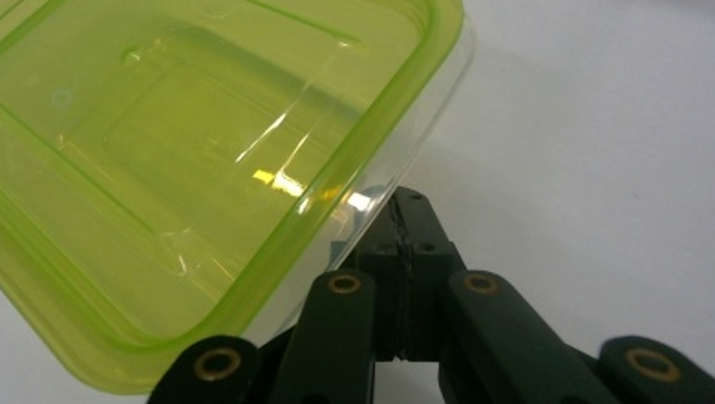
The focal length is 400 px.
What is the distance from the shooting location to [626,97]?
145mm

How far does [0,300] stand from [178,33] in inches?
4.94

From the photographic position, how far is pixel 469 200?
13.6cm

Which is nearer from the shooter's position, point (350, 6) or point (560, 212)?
point (560, 212)

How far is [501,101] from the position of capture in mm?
149

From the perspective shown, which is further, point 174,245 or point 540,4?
point 540,4

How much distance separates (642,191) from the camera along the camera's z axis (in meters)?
0.131

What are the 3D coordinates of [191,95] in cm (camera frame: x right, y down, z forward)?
(-6.9, -4.4, 16.4)

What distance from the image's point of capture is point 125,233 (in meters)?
0.135

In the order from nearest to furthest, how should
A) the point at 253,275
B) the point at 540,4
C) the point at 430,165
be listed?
the point at 253,275 → the point at 430,165 → the point at 540,4

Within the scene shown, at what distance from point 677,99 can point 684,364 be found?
0.128 metres

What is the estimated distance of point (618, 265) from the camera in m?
0.123

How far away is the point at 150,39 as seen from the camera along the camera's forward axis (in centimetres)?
17.9

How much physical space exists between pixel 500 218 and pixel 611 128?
0.054m

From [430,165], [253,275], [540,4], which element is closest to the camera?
[253,275]

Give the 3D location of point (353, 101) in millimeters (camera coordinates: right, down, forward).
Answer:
(-1, -38, 152)

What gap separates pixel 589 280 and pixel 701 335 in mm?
31

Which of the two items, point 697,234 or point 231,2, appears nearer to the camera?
point 697,234

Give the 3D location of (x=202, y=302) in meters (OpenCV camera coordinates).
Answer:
(-0.046, 0.030, 0.117)

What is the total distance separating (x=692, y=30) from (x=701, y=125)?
4.4 centimetres

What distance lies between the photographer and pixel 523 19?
0.163 metres

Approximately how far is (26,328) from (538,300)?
0.531 ft

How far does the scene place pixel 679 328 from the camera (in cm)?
11.6
